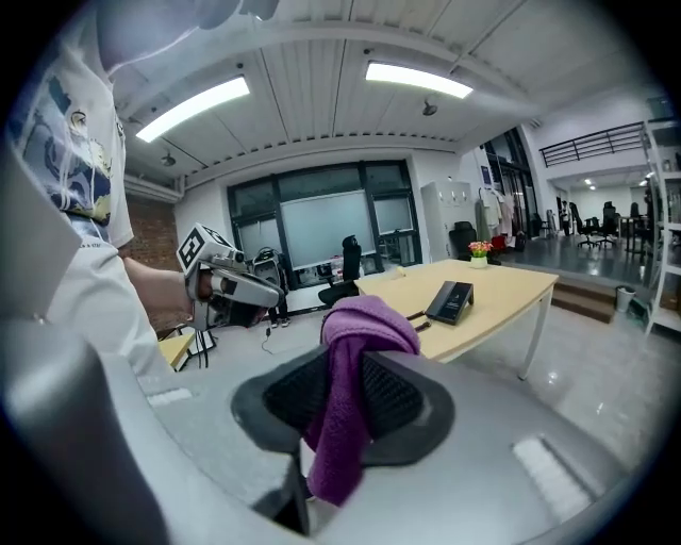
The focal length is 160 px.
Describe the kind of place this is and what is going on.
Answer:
This is a bright, open indoor workspace with a white ceiling, long ceiling lights and dark-framed windows. A person stands on the left with a hand on a device that carries a black and white marker, while a gripper is in use in the foreground.
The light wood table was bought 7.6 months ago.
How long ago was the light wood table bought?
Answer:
7.6 months ago
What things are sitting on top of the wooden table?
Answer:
A pot of flowers and a black device
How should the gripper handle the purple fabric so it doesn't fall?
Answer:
Keep the jaws closed firmly on the fabric and move it slowly so it doesn't slip out.
What is the distance between the camera and the purple cloth seen at column 349, row 397?
Answer:
Roughly 0.09m
